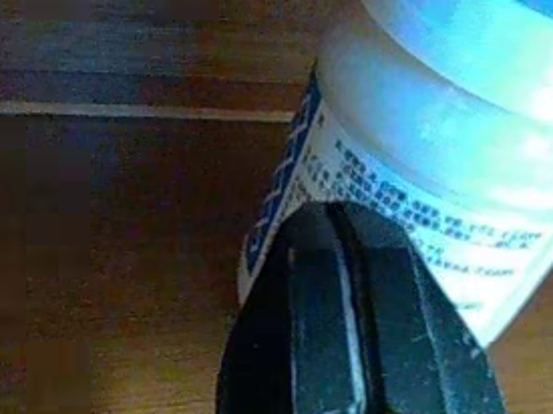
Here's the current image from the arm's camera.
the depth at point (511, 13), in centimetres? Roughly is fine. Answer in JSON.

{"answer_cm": 11}

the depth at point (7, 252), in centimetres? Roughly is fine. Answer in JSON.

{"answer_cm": 19}

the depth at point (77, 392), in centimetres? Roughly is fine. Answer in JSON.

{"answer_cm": 17}

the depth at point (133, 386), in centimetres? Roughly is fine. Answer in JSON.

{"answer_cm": 18}

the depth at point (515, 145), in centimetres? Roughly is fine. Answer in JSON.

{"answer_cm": 12}

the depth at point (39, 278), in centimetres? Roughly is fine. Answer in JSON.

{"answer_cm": 19}

